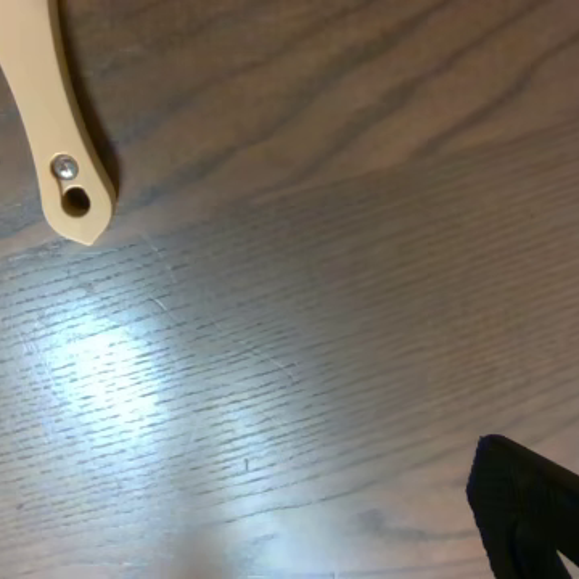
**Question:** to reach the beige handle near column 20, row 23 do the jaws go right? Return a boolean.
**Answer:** false

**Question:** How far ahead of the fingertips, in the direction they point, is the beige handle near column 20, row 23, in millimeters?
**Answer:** 109 millimeters along the approach axis.

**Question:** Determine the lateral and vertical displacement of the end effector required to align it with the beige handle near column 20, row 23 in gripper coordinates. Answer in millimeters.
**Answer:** Shift 62 millimeters left and 79 millimeters up.

